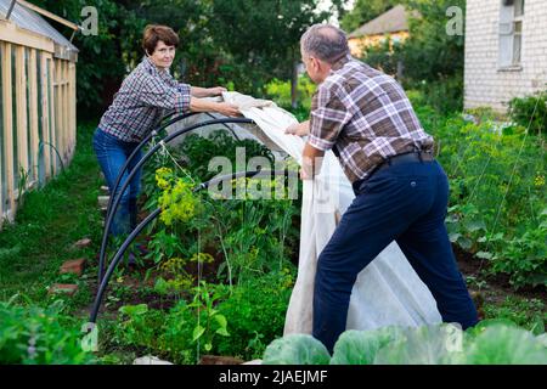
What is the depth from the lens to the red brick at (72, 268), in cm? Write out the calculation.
Edge pixels: (60, 267), (84, 267)
True size across the line of sight ≈ 17.5 cm
Size in pixels = 84 − 60 = 24 px
Focal length ≈ 840 px
Distance from the camera = focal length × true size ÷ size in pixels = 840 × 17.5 ÷ 24 = 612.5 cm
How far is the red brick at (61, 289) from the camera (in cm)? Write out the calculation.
Edge pixels: (49, 288), (77, 289)
True size across the line of sight ≈ 17.8 cm
Size in pixels = √((77 − 49)² + (289 − 288)²) = 28 px
Distance from the camera = focal length × true size ÷ size in pixels = 840 × 17.8 ÷ 28 = 534.0 cm
